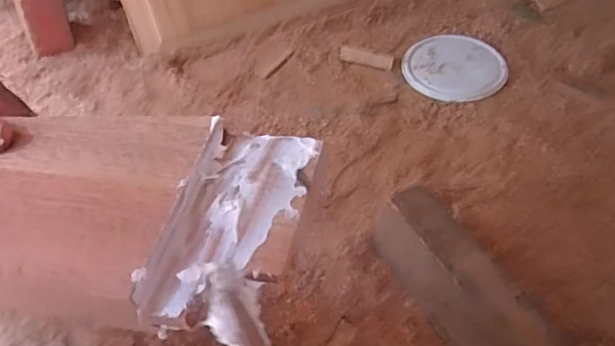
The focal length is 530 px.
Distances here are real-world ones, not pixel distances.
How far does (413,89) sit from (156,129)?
2.258ft

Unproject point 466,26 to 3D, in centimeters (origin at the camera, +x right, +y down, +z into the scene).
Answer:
(29.4, -27.1, 99.3)

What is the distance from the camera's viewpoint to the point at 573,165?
77.1 cm

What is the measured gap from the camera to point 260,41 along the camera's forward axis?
100.0 cm

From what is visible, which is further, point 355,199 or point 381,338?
point 355,199

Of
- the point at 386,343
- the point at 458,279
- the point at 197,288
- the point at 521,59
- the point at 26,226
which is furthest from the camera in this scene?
the point at 521,59

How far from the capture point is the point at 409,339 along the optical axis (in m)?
0.632

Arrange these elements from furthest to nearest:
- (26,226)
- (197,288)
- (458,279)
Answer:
(458,279) → (26,226) → (197,288)

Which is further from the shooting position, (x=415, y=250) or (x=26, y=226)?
(x=415, y=250)

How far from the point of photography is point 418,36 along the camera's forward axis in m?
0.990

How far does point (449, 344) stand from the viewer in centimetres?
62.9

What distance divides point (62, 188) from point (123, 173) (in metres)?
0.033

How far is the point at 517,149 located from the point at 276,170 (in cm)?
64.0

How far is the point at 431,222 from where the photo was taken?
0.610m

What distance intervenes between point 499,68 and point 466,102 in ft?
0.319

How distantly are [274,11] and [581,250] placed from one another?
2.148ft

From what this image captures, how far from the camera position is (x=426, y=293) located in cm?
62.7

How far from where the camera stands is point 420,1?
3.388 feet

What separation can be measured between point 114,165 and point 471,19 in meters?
0.888

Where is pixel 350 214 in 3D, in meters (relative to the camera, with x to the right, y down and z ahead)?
(0.059, 0.058, 0.748)

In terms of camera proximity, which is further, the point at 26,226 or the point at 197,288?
the point at 26,226

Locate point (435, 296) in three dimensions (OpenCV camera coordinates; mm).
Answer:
(146, 140, 610)

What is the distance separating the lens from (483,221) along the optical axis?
2.376 ft
